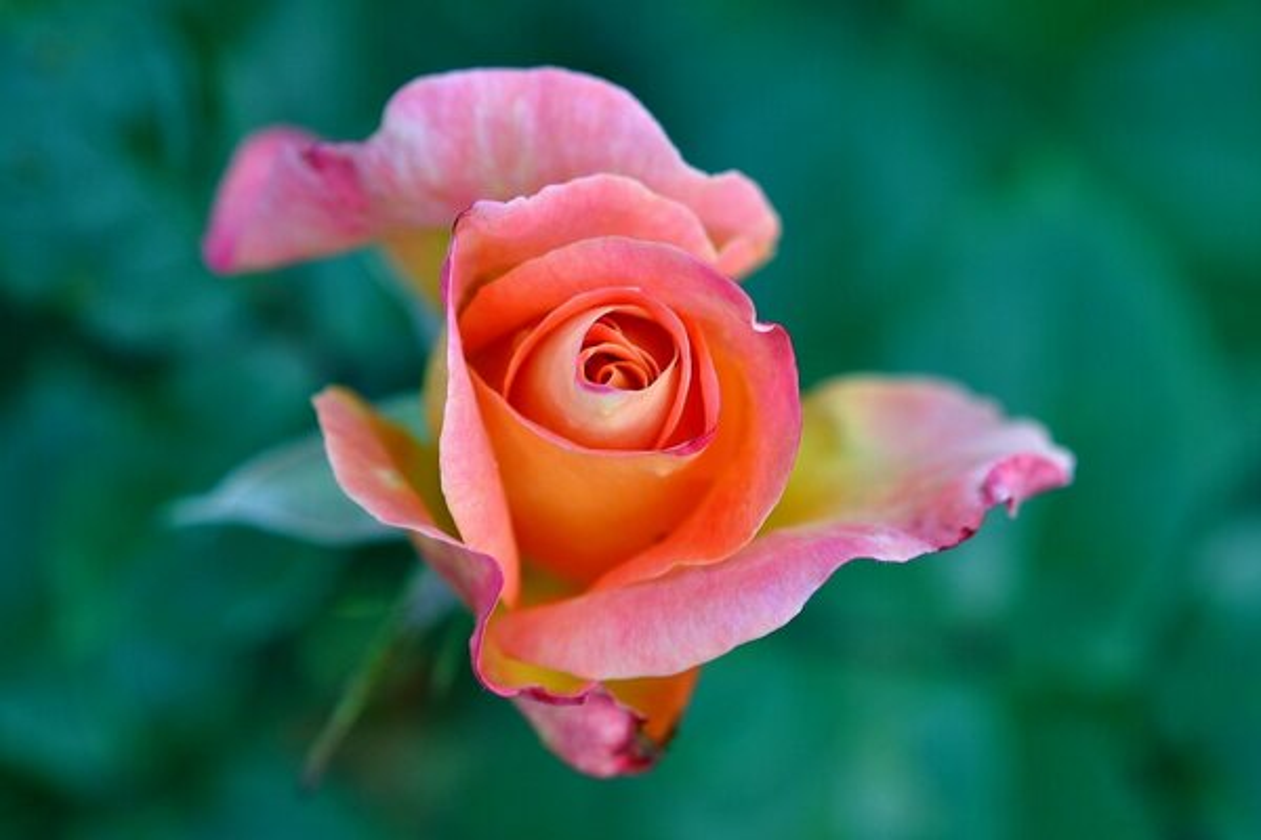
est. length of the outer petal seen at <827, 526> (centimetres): 6
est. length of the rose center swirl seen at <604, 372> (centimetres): 2
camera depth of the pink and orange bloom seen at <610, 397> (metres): 0.23
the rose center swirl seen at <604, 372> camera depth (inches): 9
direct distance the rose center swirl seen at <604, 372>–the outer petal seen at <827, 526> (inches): 1
